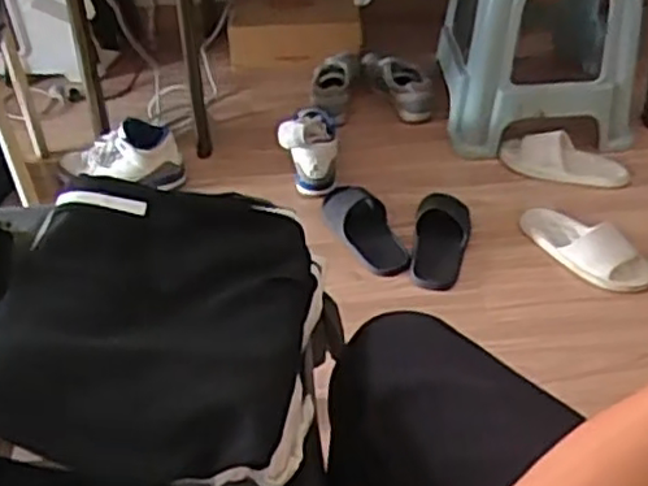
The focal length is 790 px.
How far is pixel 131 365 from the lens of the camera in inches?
24.12

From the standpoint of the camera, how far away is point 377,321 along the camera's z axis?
718 millimetres

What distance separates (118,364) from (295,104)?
1.51 metres

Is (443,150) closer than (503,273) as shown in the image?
No

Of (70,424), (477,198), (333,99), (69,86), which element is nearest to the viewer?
(70,424)

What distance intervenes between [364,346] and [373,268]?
81.1cm

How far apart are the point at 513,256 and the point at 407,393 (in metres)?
0.94

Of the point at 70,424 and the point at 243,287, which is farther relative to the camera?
the point at 243,287

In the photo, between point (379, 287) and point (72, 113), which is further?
point (72, 113)

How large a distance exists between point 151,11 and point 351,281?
1149 millimetres

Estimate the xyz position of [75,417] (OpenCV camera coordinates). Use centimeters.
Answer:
(-18.3, 12.9, 58.5)

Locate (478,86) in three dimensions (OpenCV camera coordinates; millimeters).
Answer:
(310, -314, 1594)

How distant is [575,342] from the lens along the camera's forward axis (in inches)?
52.96

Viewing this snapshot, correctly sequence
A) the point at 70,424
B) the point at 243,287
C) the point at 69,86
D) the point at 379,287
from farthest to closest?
the point at 69,86
the point at 379,287
the point at 243,287
the point at 70,424

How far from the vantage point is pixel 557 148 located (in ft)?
5.60

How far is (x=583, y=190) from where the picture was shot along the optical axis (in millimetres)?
1629

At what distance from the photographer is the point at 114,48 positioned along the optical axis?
1997 mm

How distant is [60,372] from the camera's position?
604 millimetres

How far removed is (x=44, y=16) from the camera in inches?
79.42

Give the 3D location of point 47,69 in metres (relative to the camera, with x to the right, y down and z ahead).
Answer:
(-0.737, -0.462, 2.106)

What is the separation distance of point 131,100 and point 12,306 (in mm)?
1514

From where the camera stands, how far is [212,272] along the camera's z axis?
28.16 inches

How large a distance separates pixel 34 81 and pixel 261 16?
64.0 cm
